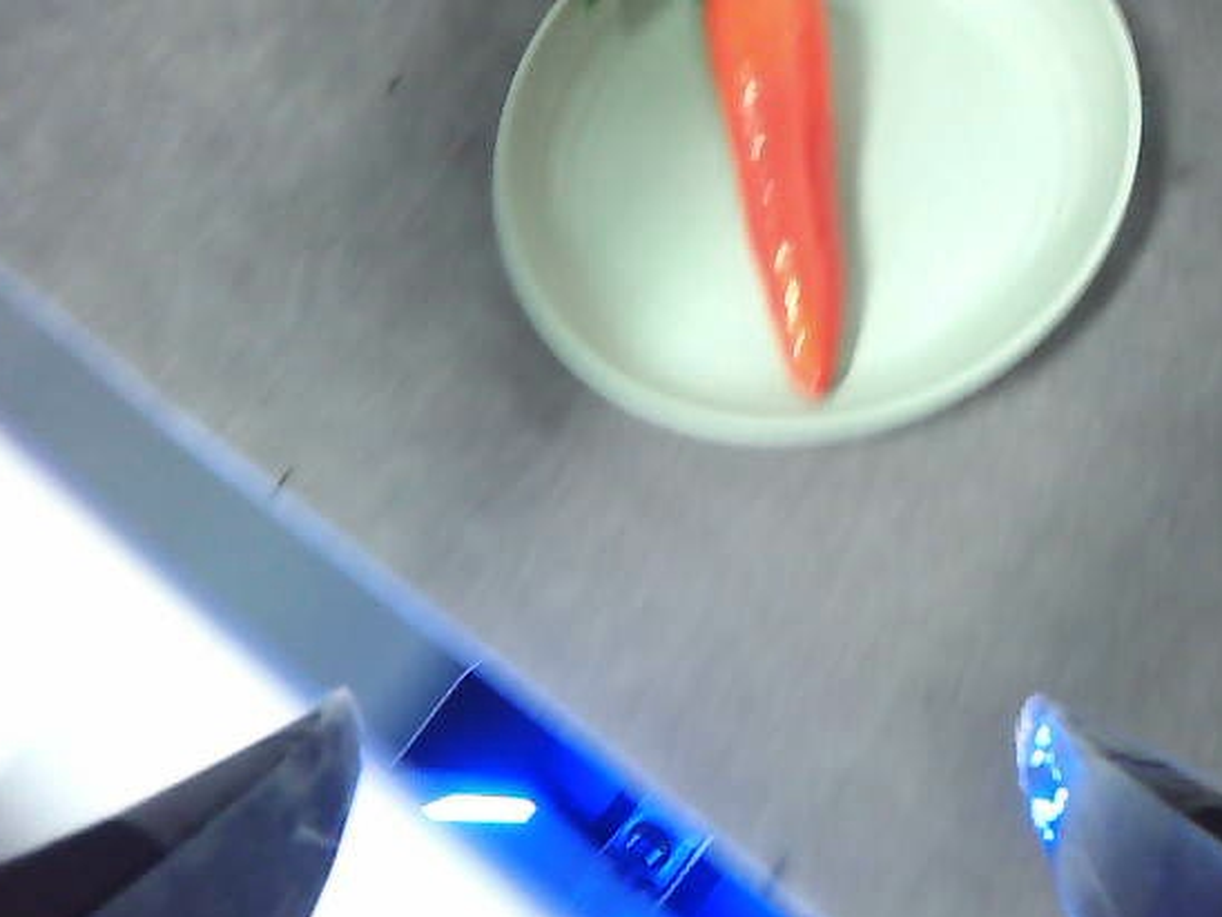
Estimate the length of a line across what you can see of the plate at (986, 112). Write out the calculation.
Actual size ≈ 19.0 cm
Edge pixels: (496, 223), (1118, 223)
Apparent size = 1118 - 496 = 622 px
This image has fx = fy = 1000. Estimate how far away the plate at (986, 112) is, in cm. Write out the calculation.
Distance from the camera = focal length · actual size / apparent size = 1000 · 19.0 / 622 = 30.5 cm
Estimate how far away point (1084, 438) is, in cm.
30.0
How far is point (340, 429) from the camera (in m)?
0.356
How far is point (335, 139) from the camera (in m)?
0.378
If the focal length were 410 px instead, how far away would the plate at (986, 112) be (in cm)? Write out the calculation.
Distance from the camera = focal length · actual size / apparent size = 410 · 19.0 / 622 = 12.5 cm
